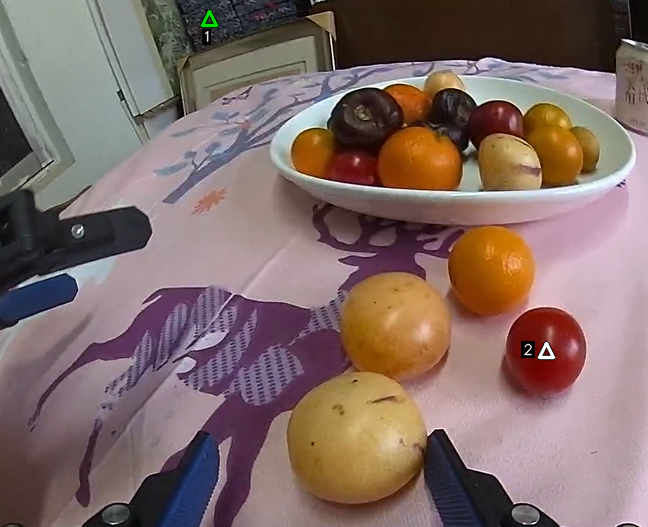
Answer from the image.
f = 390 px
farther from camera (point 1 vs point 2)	point 1
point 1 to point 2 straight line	1656 millimetres
